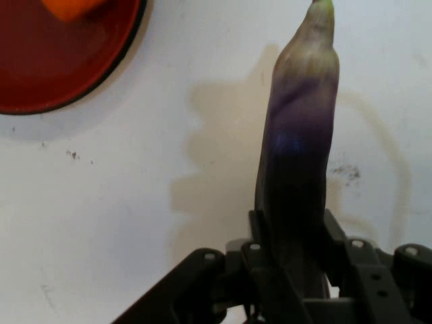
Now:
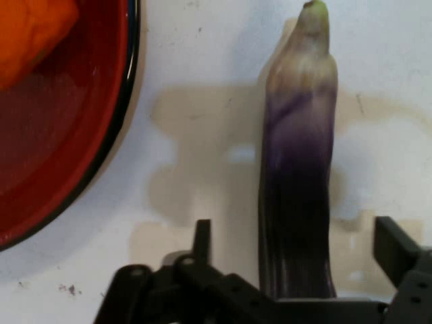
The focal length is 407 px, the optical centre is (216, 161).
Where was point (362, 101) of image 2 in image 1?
[263, 78]
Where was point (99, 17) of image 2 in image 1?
out of view
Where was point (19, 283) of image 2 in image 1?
[42, 144]
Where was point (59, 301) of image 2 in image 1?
[64, 161]
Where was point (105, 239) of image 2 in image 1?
[101, 128]
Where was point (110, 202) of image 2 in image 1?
[109, 105]
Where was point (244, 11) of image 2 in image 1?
[207, 11]
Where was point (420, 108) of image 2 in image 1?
hidden
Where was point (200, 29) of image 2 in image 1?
[181, 14]
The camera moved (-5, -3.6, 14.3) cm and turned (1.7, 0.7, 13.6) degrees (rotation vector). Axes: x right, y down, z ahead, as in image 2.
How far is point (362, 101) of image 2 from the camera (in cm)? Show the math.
Same point in image 1: (263, 78)
Lens distortion: small
Corrected for the turn = (263, 78) rotated by (-1.7, -0.7, -13.6) degrees = (238, 82)
Shift in x = 238 - 362 = -124 px
Pixels from centre = 238 - 216 = 22 px
Depth = (focal length * move right - pixels from centre * move ahead) / shift = (407 * (-5) - 22 * 14.3) / (-124) = (-2035 - 314.6) / (-124) = -2349.6 / (-124) = 18.9 cm
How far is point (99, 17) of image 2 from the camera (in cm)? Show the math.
Same point in image 1: out of view, so can't triangulate
Depth: about 17.6 cm
